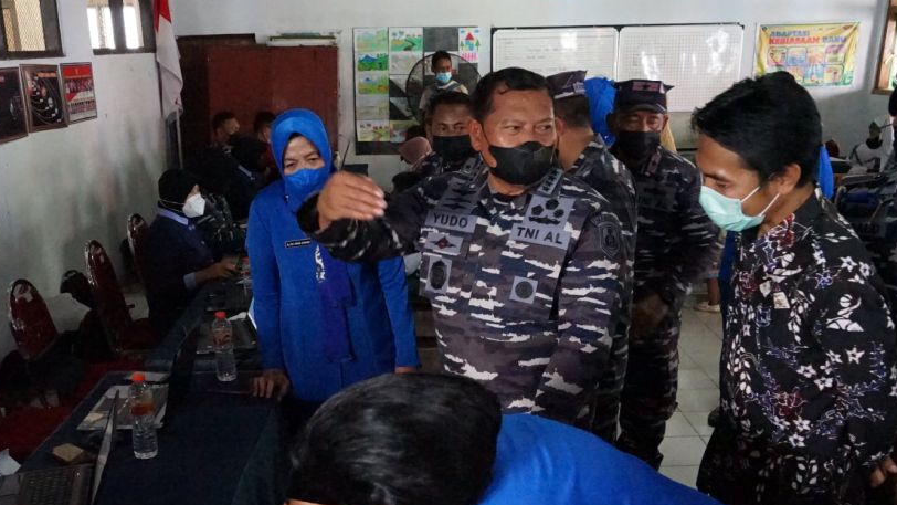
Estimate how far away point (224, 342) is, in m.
2.574
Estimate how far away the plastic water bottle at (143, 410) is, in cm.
207.0
